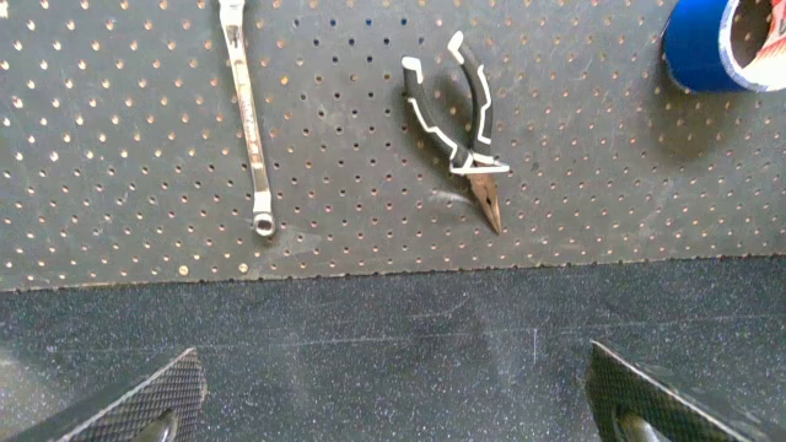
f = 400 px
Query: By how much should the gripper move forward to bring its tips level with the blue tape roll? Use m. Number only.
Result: 0.249
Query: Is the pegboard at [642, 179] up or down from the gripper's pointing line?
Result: down
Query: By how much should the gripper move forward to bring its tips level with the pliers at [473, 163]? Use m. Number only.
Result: 0.233
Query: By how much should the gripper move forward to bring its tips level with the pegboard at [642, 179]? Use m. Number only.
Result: 0.269
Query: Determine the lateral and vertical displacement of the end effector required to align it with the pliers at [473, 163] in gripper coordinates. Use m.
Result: right 0.054, then down 0.024
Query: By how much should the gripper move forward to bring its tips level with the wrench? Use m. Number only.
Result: 0.222
